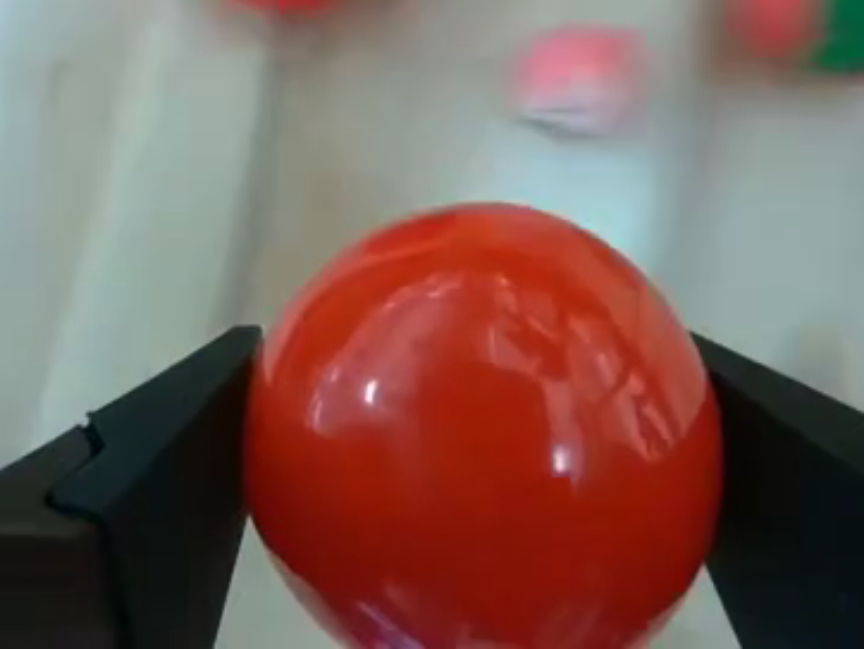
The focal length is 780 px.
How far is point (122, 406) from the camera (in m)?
0.079
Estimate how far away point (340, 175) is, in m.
0.186
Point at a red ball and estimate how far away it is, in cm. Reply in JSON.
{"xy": [483, 413], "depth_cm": 7.1}
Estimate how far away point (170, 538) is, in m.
0.073
